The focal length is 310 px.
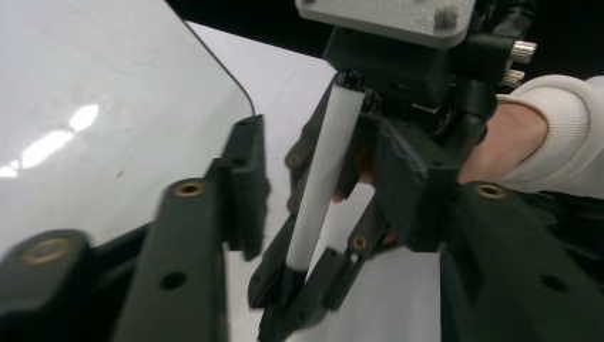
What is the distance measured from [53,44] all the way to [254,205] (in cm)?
19.1

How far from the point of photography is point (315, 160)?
0.410 feet

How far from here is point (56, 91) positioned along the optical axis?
0.582 feet

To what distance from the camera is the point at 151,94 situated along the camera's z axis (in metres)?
0.222

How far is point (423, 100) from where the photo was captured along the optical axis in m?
0.115

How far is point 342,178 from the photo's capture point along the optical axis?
0.151 m

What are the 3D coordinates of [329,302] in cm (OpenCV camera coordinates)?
(1.2, 5.6, 13.2)

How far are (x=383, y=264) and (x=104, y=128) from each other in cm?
22.2

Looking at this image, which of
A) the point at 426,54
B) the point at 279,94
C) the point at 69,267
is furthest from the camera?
the point at 279,94

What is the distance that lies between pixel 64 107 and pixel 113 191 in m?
0.056

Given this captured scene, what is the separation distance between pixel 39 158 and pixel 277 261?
13.8cm

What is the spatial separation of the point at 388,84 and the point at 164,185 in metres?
0.161

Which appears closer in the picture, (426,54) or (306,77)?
(426,54)

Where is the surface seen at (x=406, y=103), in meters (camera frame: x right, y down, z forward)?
(0.044, -0.029, 0.131)

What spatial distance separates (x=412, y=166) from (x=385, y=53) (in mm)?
45

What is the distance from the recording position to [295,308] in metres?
0.133

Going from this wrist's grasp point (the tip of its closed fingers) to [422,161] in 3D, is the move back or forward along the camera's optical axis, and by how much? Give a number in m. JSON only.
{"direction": "back", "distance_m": 0.031}

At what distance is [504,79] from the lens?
112 millimetres

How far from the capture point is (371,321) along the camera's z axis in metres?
0.216

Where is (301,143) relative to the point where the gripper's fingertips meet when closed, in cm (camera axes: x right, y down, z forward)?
(-0.5, -0.9, 4.7)

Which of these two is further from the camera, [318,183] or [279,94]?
[279,94]

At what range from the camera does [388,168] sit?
0.096m

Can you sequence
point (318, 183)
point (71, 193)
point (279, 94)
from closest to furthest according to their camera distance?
point (318, 183) → point (71, 193) → point (279, 94)

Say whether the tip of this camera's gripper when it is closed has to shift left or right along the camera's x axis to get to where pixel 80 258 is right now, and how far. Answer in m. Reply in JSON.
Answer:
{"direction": "left", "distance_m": 0.045}

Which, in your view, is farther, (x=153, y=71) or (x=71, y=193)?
(x=153, y=71)

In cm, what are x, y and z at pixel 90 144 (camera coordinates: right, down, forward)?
(-12.6, -1.6, 18.3)

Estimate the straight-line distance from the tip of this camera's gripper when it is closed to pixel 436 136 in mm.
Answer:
60
